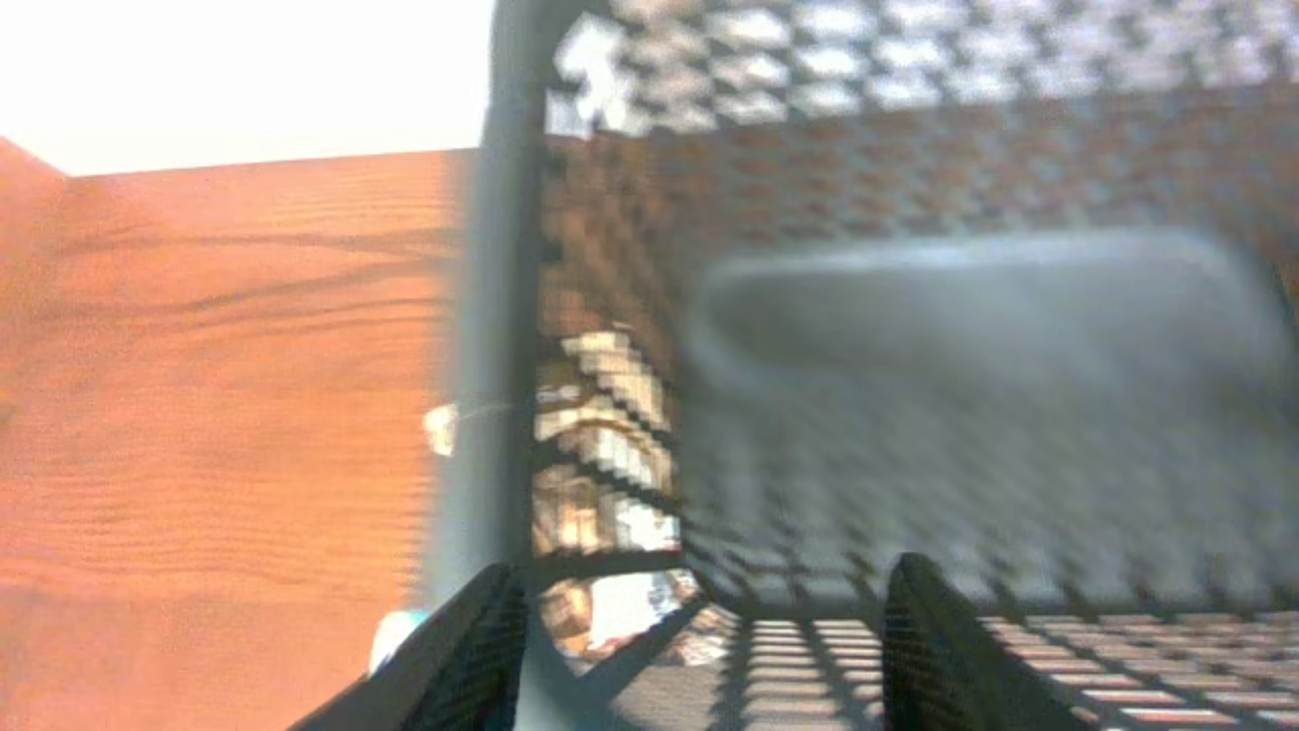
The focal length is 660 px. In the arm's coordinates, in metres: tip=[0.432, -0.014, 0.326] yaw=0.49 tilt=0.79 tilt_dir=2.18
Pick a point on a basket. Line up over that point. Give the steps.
Basket: at (877, 313)
Spot straight below the gripper: (714, 593)
Offset right in the image: about 0.107 m
Offset up in the image: about 0.167 m
Image right, in the arm's axes = (cos(yaw), sin(yaw)) = (cos(0.49), sin(0.49)) = (0.882, 0.471)
Image up, in the arm's axes = (-sin(yaw), cos(yaw)) = (-0.471, 0.882)
Move = offset right * image right + offset up * image up = 0.107 * (0.882, 0.471) + 0.167 * (-0.471, 0.882) = (0.016, 0.198) m
New position = tip + move = (0.432, -0.014) + (0.016, 0.198) = (0.448, 0.184) m
Distance to move = sqrt(0.016^2 + 0.198^2) = 0.199 m
Lined up before the move (within 0.02 m)? 0.199 >= 0.02, so no
